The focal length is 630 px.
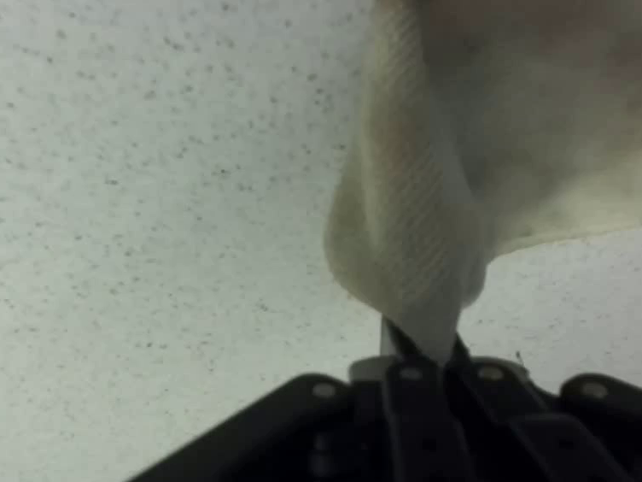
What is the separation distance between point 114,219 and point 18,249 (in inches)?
1.36

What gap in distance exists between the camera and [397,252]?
0.153 metres

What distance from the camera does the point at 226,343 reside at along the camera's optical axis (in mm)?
261

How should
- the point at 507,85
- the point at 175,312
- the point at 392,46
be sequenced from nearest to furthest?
the point at 392,46
the point at 507,85
the point at 175,312

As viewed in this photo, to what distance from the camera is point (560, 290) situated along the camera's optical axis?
0.886 feet

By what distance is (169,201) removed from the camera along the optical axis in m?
0.199

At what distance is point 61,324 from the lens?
234 millimetres

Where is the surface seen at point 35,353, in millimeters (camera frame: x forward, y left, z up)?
(245, 115, -45)

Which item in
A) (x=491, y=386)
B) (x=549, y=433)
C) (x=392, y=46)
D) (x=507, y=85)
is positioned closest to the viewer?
(x=549, y=433)

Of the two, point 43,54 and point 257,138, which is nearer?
point 43,54

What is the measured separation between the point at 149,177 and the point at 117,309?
68mm

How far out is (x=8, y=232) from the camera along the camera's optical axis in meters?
0.196

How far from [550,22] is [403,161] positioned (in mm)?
60

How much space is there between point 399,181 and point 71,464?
0.855ft

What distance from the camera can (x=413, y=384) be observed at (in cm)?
12.3

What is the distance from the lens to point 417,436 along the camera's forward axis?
99 millimetres

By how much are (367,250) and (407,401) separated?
2.13 inches

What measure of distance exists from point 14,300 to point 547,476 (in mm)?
194

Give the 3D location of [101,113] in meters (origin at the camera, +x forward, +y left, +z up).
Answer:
(0.171, 0.060, 0.035)

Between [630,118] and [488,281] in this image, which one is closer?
[630,118]

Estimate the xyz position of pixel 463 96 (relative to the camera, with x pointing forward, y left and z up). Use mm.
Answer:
(185, -41, 41)

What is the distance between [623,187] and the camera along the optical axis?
21.9 cm

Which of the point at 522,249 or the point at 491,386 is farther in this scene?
the point at 522,249
